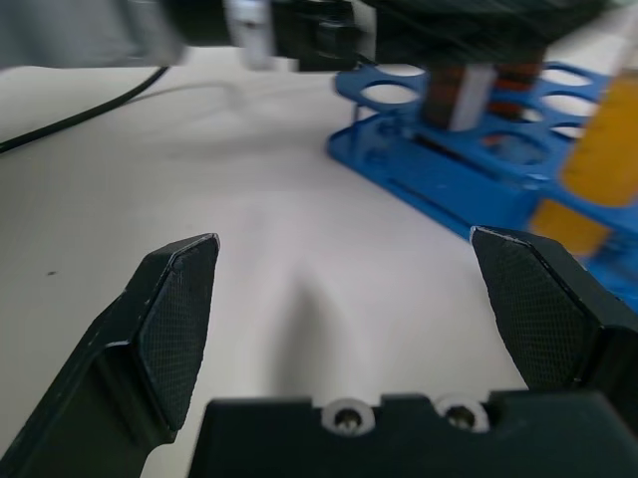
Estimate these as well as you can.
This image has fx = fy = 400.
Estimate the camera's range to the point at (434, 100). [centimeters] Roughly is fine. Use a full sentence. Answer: The camera is separated from the point at (434, 100) by 18 centimeters.
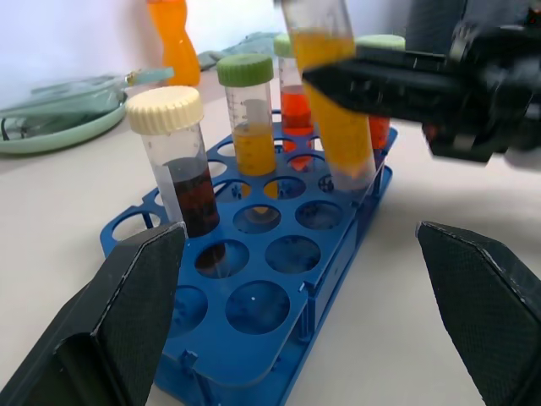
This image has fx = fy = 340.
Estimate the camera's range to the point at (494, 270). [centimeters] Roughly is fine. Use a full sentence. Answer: The camera is separated from the point at (494, 270) by 7 centimeters.
